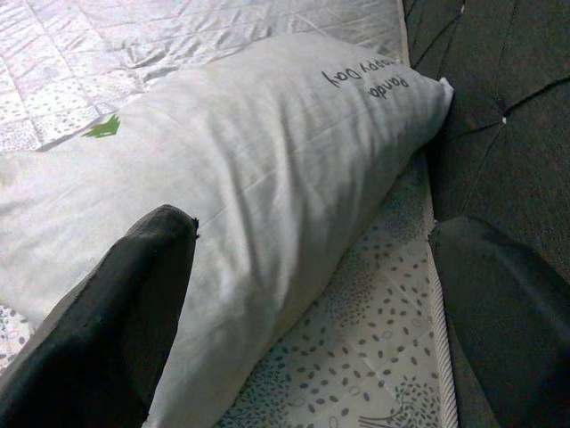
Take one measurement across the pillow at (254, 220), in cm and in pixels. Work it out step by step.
Real size ≈ 28.3 cm
Opposite edges: (119, 111), (328, 280)
Apparent size = √((328 - 119)² + (280 - 111)²) = 269 px
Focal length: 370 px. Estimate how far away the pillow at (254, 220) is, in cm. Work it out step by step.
Depth = focal length × real size / apparent size = 370 × 28.3 / 269 = 38.9 cm
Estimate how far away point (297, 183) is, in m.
0.344
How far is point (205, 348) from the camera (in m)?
0.266
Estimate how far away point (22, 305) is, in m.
0.301
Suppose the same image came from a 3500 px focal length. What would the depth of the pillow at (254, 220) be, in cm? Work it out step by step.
Depth = focal length × real size / apparent size = 3500 × 28.3 / 269 = 368.2 cm
